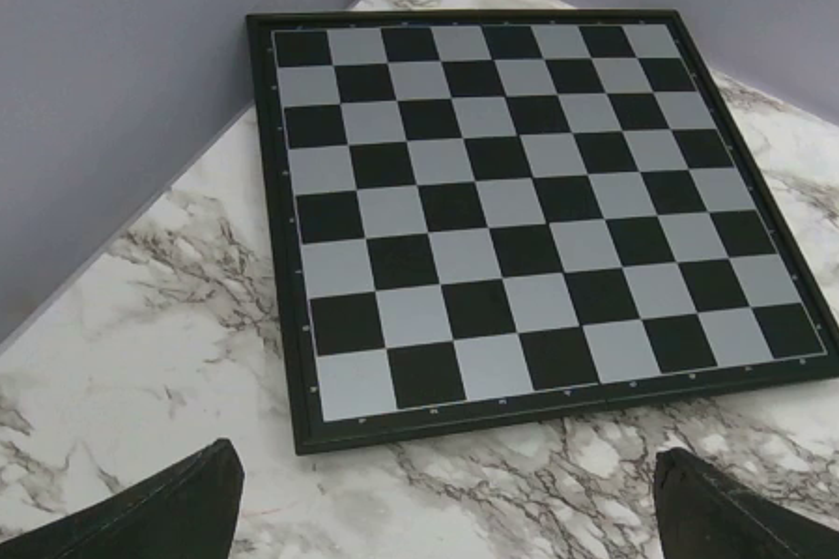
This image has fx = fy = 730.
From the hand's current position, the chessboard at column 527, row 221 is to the right.
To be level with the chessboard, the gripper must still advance 26.5 cm.
